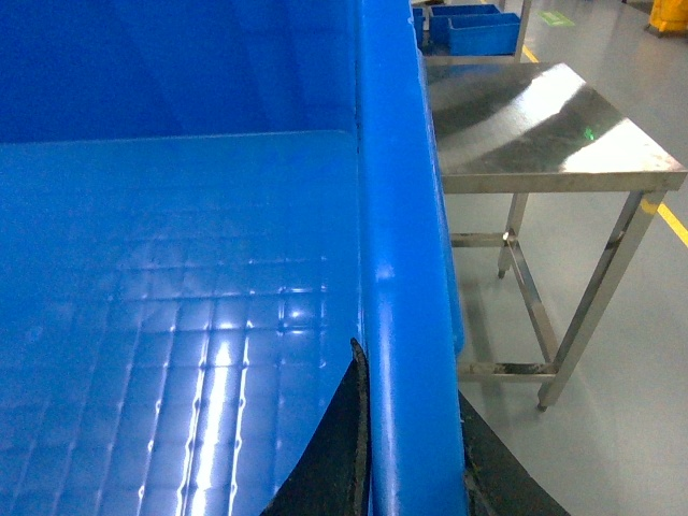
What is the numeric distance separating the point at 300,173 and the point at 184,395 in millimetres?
157

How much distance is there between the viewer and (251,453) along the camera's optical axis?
21.8 centimetres

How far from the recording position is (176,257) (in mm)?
272

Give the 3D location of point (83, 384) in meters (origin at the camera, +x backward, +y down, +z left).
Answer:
(-0.238, 0.064, 0.148)

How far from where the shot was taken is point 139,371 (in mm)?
241

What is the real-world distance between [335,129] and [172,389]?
0.199 meters

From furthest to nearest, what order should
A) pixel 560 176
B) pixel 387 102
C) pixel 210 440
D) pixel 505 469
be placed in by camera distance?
pixel 560 176 → pixel 210 440 → pixel 387 102 → pixel 505 469

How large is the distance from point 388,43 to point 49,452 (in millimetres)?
250

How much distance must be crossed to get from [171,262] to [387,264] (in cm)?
22.2

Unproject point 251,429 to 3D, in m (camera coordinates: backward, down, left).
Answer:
(-0.224, 0.083, 0.052)

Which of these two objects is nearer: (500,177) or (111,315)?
(111,315)

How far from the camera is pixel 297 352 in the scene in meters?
0.242

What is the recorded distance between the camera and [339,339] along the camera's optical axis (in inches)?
9.58

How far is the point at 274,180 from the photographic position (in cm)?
29.3

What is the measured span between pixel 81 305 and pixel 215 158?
128 mm

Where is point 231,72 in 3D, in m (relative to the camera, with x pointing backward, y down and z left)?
(-0.254, -0.116, 0.071)

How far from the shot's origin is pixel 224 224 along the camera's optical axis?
0.281 m

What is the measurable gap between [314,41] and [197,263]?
0.487 ft

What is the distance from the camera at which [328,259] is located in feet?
0.876

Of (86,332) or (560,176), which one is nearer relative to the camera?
(86,332)

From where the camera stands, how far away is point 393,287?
82 mm

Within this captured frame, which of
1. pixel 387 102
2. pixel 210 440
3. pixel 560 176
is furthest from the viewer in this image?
pixel 560 176
